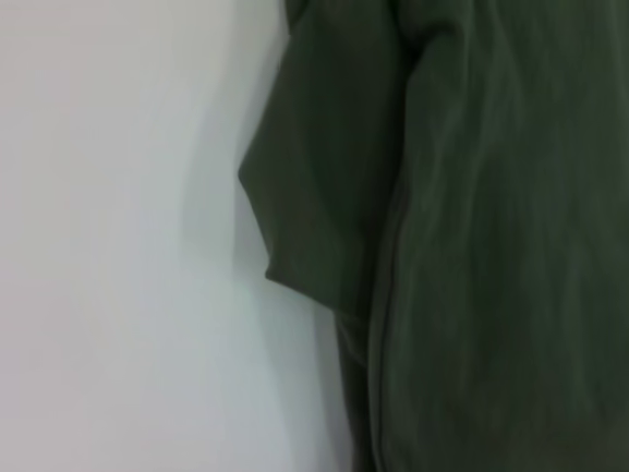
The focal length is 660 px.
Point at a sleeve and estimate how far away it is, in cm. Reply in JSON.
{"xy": [321, 164], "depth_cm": 19.0}
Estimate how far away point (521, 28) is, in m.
0.243
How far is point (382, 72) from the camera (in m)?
0.192
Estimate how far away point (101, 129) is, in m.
0.166
